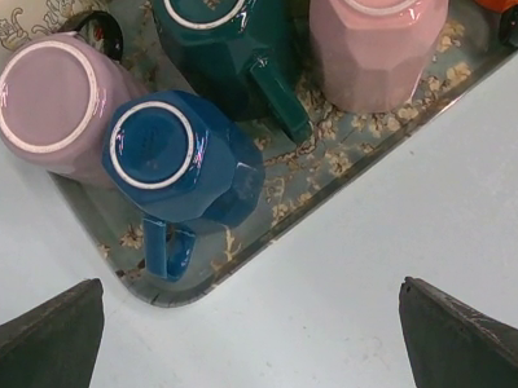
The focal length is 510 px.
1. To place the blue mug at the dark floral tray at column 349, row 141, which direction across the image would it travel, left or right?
right
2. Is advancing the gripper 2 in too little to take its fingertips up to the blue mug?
Yes.
